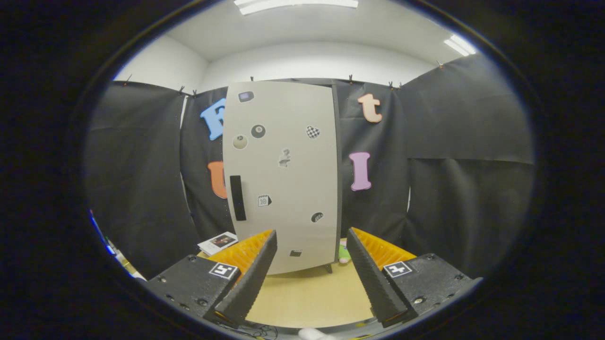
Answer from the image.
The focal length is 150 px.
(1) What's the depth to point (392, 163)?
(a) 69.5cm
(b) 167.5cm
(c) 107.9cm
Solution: c
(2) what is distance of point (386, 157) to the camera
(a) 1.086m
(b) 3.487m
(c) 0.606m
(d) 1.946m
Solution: a
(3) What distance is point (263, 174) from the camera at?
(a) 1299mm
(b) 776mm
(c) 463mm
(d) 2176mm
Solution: c
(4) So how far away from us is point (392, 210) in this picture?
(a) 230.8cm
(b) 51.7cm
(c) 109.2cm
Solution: c
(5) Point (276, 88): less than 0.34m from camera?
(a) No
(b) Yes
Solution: a
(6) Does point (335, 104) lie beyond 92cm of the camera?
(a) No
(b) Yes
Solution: a
